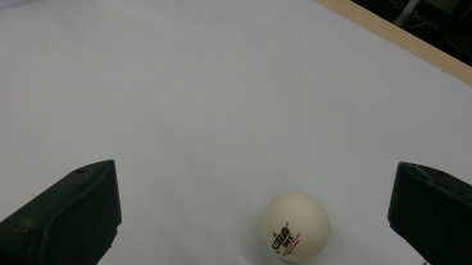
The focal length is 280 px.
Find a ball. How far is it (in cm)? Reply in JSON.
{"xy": [295, 227], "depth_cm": 14.4}
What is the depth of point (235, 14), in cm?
31.3
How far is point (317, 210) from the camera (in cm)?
15.0
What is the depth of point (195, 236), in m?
0.171
